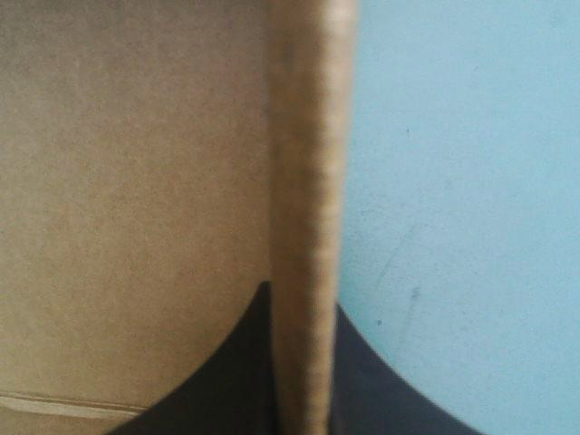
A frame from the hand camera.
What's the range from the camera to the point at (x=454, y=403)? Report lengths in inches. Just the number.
13.7

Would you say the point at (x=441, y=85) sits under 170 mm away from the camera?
No

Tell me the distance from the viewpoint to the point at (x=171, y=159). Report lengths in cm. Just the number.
15.3

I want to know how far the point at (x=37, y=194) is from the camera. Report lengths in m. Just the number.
0.158

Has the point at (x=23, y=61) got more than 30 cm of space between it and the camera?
No

